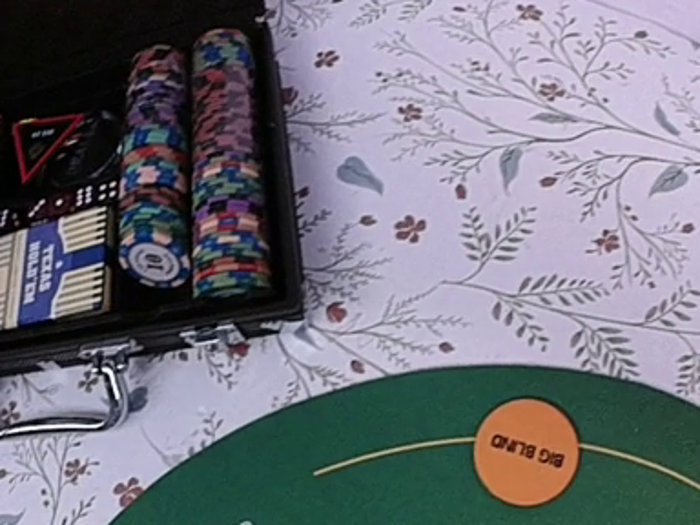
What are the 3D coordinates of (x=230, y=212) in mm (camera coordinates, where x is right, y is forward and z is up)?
(-57, 296, 24)

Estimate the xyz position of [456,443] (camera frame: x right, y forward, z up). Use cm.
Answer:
(5.0, 27.4, -8.2)

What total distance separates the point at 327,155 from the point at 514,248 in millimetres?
121

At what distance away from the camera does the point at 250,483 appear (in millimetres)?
277

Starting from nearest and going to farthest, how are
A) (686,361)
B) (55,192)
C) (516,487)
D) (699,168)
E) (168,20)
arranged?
(516,487), (686,361), (699,168), (55,192), (168,20)

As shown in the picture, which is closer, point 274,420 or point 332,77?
point 274,420

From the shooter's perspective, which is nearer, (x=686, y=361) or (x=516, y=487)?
(x=516, y=487)

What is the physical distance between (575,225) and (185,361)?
0.219 metres

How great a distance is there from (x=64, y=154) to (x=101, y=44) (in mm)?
81

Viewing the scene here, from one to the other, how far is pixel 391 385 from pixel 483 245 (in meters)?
0.089

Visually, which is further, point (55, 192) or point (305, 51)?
point (305, 51)

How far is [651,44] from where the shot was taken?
0.374 meters

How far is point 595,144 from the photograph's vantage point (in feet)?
1.124

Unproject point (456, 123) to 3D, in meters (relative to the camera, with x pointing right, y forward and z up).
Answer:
(0.064, 0.360, 0.082)

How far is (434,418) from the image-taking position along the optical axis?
0.281 meters

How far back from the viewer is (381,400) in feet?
0.948

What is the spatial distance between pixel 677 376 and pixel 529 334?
8.0cm

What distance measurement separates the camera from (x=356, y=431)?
0.929 feet

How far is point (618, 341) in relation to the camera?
28.8 cm

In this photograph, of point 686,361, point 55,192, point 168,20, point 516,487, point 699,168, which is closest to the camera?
point 516,487

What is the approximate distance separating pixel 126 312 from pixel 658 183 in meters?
0.297

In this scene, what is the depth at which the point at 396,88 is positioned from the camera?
378 millimetres

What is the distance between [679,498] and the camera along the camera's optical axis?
24.8cm
